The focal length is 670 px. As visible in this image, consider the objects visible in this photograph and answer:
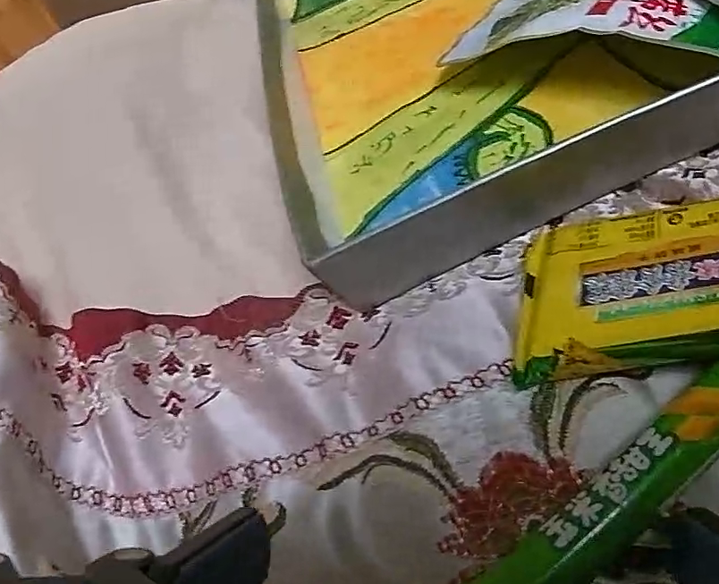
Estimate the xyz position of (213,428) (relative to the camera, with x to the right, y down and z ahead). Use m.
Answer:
(-0.051, 0.045, 0.220)

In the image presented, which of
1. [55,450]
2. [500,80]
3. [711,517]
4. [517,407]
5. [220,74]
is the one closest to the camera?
[711,517]

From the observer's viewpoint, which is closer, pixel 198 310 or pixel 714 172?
pixel 714 172

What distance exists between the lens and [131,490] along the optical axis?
0.707 feet

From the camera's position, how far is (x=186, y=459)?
216 millimetres

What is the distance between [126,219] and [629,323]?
0.724ft

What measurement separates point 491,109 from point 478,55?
23mm

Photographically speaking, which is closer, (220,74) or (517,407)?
(517,407)

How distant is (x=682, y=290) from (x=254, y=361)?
0.144 meters

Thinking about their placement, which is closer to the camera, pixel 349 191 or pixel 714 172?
pixel 714 172

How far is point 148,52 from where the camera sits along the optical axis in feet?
1.103

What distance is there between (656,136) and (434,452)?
11.8 centimetres

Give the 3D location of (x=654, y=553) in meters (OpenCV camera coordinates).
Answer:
(0.067, 0.060, 0.133)

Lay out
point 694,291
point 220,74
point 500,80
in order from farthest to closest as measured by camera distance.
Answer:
point 220,74, point 500,80, point 694,291

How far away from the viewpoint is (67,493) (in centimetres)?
21.2

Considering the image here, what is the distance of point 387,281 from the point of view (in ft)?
0.720

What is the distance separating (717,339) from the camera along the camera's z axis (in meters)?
0.141

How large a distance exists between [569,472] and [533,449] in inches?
0.46

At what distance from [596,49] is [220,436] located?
200mm

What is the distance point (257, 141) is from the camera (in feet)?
0.998

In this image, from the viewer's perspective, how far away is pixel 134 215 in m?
0.288

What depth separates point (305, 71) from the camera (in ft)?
1.051

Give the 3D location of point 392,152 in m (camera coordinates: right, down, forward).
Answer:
(0.012, -0.056, 0.264)
